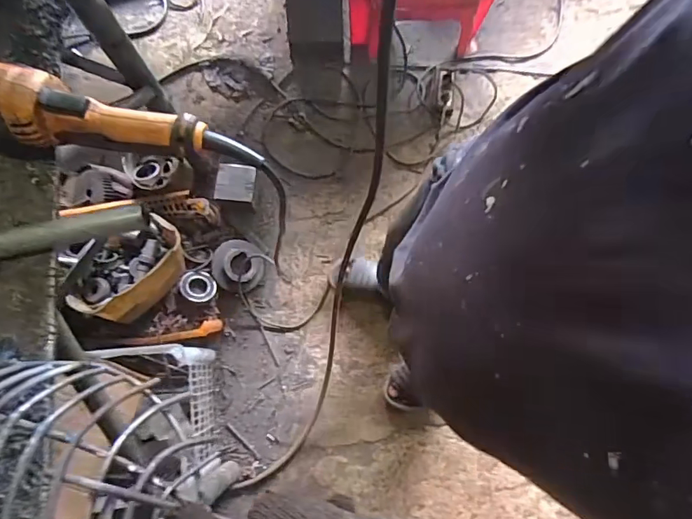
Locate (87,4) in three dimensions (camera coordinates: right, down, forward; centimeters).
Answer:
(-36.4, -35.8, 66.1)

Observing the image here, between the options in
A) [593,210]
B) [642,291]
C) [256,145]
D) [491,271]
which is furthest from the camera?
[256,145]

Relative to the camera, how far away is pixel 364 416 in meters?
1.234

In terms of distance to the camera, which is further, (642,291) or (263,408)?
(263,408)

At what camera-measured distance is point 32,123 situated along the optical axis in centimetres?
37.0

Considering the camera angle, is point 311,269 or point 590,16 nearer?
point 311,269

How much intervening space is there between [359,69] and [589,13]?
2.340ft

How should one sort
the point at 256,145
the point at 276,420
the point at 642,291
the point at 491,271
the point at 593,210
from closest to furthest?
the point at 642,291 < the point at 593,210 < the point at 491,271 < the point at 276,420 < the point at 256,145

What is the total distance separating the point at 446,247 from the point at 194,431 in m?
0.952

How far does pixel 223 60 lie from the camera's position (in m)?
1.387

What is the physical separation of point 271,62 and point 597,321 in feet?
4.509

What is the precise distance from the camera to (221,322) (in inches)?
48.02

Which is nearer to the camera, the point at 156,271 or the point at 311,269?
the point at 156,271

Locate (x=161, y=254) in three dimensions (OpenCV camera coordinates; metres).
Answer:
(-0.432, -0.013, 1.110)

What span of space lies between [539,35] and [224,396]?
53.78 inches

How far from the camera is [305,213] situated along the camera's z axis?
132.3 centimetres

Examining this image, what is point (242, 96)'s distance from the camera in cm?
139.6

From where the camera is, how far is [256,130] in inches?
54.03

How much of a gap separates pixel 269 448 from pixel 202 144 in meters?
0.993

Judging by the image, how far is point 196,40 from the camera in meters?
1.412

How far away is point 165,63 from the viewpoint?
4.575ft

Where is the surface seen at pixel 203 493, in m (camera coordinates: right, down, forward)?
(-0.315, 0.515, 1.047)

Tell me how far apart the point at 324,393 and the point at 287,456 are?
0.177 metres
